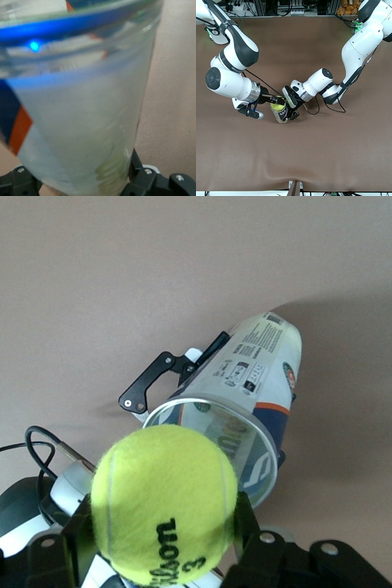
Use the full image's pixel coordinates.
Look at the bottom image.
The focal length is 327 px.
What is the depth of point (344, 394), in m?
0.344
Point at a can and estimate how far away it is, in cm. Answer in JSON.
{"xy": [257, 382], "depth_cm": 19.7}
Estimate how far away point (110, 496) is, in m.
0.123
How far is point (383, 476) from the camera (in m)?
0.358
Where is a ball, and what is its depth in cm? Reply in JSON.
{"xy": [165, 504], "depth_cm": 12.3}
